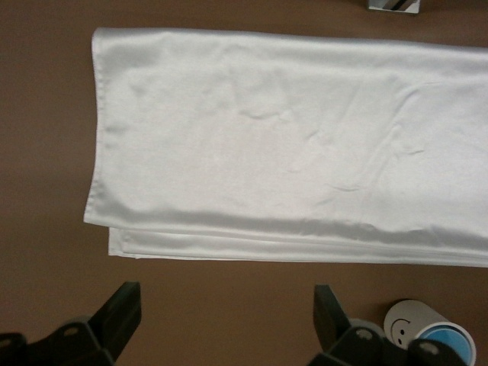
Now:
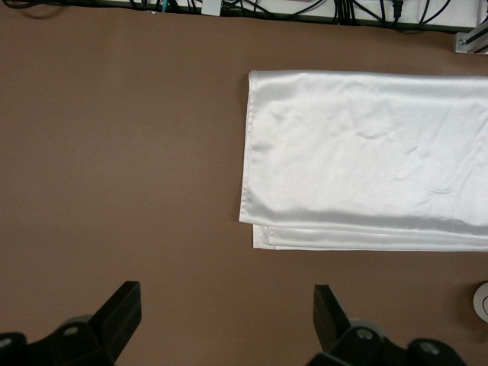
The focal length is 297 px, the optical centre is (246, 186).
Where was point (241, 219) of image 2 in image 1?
[86, 220]
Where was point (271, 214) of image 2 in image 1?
[127, 214]
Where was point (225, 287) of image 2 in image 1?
[74, 304]
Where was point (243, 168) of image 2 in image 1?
[95, 155]
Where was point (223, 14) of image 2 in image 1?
out of view
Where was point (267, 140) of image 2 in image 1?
[124, 120]
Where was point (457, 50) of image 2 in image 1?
[371, 7]
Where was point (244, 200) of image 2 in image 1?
[92, 196]
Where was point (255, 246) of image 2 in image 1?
[110, 253]
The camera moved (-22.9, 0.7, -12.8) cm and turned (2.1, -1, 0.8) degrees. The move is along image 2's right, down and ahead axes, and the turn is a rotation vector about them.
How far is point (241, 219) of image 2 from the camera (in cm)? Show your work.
In image 1: (86, 220)
Lens distortion: small
Without the rotation = (86, 220) rotated by (-2.1, 1, -0.8) degrees = (92, 233)
Disparity in x = 92 − 241 = -149 px
Pixels from centre = 92 − 246 = -154 px
Depth = (focal length × move right − pixels from centre × move ahead) ÷ disparity = (297 × (-22.9) − (-154) × (-12.8)) ÷ (-149) = (-6801.3 − 1971.2) ÷ (-149) = -8772.5 ÷ (-149) = 58.9 cm
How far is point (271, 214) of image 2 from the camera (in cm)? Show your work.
In image 1: (127, 214)
Lens distortion: small
Without the rotation = (127, 214) rotated by (-2.1, 1, -0.8) degrees = (133, 226)
Disparity in x = 133 − 271 = -138 px
Pixels from centre = 133 − 246 = -113 px
Depth = (focal length × move right − pixels from centre × move ahead) ÷ disparity = (297 × (-22.9) − (-113) × (-12.8)) ÷ (-138) = (-6801.3 − 1446.4) ÷ (-138) = -8247.7 ÷ (-138) = 59.8 cm
